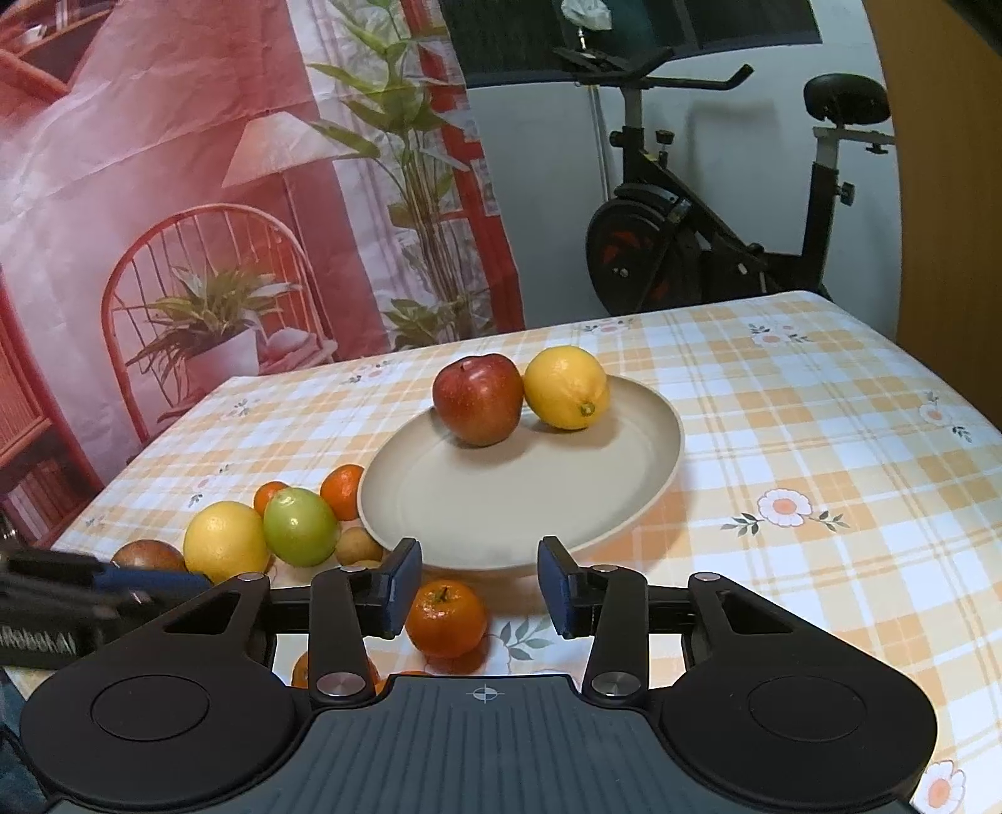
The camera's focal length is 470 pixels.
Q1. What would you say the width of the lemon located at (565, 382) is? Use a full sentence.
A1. The lemon located at (565, 382) is roughly 5.3 cm across.

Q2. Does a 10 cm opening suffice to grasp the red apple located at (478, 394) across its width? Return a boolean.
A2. True

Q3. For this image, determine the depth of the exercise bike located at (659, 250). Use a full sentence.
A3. The exercise bike located at (659, 250) has a depth from the camera of 116.0 cm.

